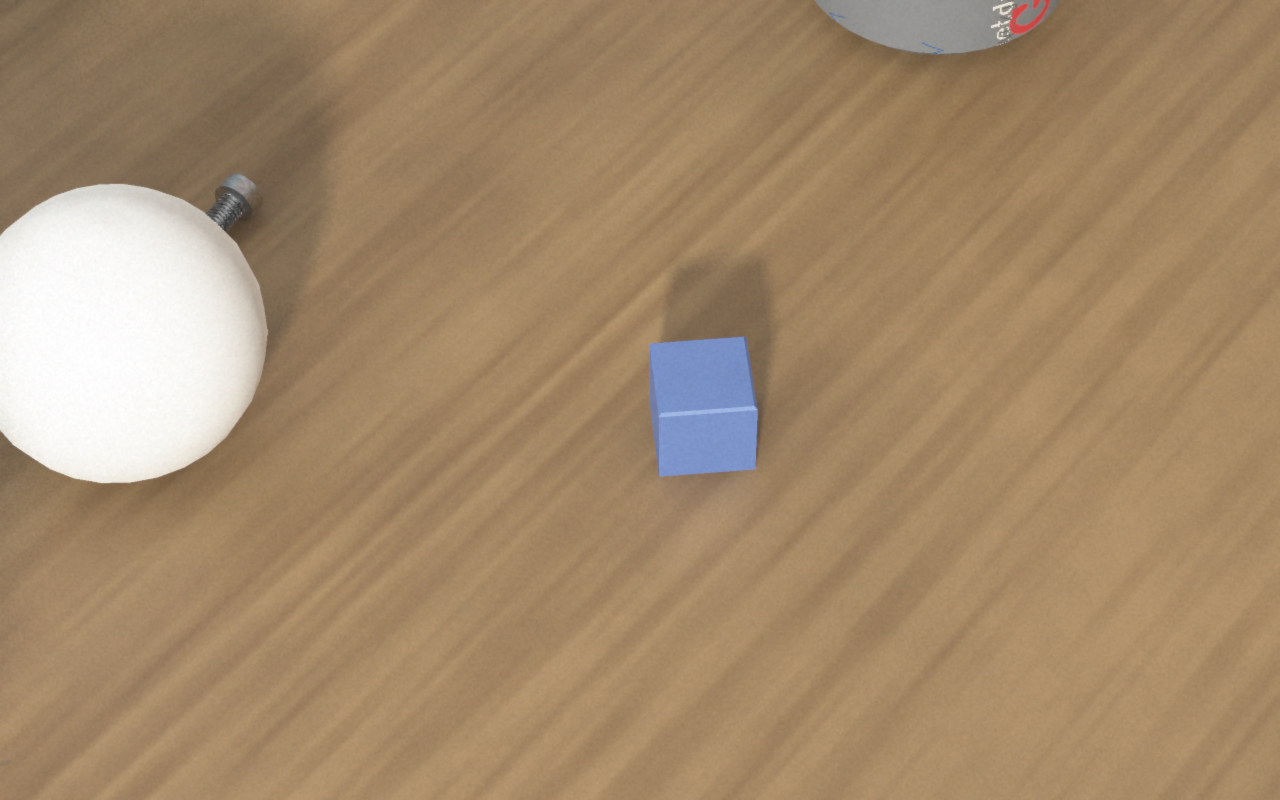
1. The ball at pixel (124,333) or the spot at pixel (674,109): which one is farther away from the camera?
spot at pixel (674,109)
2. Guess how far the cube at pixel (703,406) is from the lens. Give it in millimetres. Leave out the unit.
574
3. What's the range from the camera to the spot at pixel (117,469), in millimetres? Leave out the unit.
563
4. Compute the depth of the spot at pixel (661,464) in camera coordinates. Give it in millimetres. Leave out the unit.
584
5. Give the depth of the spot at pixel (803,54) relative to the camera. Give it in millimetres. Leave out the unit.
666
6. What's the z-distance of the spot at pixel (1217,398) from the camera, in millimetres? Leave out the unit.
600
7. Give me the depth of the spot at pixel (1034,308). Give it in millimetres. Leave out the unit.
616
